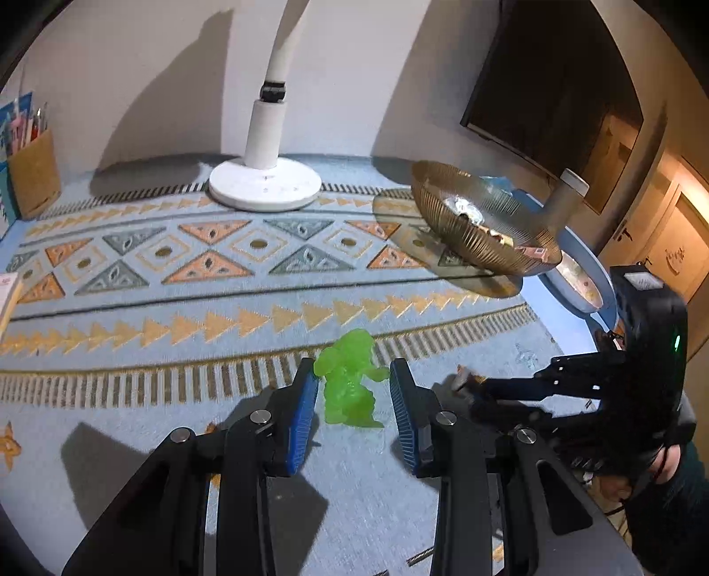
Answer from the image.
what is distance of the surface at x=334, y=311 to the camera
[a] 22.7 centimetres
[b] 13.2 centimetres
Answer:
a
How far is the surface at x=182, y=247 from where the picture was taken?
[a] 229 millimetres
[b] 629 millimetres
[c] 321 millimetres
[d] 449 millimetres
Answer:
a
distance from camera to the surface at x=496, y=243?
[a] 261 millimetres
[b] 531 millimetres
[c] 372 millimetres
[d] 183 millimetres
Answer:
a
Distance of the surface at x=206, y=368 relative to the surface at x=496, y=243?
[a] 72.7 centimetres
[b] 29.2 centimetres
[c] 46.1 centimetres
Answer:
b
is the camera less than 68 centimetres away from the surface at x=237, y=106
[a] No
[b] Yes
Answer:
b
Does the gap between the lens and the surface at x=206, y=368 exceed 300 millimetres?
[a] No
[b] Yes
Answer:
a
